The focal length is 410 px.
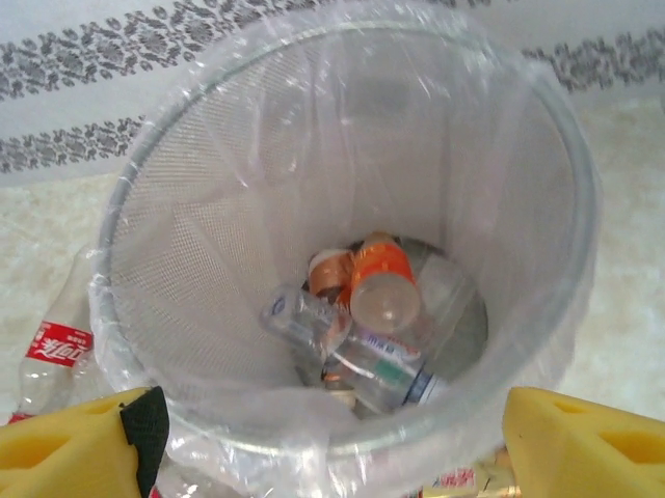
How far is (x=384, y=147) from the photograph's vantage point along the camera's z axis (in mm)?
351

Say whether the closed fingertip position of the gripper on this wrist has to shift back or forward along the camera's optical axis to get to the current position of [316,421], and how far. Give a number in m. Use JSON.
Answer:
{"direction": "forward", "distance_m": 0.074}

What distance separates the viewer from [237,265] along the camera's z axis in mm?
353

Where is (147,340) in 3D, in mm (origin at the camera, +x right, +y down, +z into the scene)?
(-101, 48, 221)

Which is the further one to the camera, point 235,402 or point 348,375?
point 348,375

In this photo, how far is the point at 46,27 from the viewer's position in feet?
1.503

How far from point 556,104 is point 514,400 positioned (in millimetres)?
170

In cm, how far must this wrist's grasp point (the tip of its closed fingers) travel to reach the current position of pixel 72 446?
5.1

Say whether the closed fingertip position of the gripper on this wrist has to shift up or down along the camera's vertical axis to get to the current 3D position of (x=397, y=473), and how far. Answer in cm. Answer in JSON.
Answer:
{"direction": "down", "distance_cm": 4.3}

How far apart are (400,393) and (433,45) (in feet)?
0.862

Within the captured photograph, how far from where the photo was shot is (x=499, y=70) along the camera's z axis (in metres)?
0.227

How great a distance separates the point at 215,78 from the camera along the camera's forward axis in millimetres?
277

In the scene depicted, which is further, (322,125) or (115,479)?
(322,125)

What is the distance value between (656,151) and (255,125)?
46.4 centimetres

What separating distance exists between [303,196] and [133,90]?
0.322 m

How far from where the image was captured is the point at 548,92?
0.672 ft

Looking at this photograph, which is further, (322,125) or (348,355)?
(348,355)

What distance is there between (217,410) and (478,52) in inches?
9.27

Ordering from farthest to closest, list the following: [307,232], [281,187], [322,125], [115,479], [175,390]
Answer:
[307,232], [281,187], [322,125], [175,390], [115,479]

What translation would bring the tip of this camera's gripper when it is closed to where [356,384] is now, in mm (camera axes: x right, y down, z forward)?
(22, 87, 287)

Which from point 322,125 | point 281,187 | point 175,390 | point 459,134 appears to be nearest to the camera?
point 175,390

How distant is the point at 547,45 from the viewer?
441 mm

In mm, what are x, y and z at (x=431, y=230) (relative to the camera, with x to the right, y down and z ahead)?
(107, -24, 441)

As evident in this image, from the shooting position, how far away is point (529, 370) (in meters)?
0.151

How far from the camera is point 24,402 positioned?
48.3cm

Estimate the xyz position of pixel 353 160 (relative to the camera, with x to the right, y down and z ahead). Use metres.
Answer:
(0.019, -0.083, 0.366)

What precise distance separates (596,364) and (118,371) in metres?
0.411
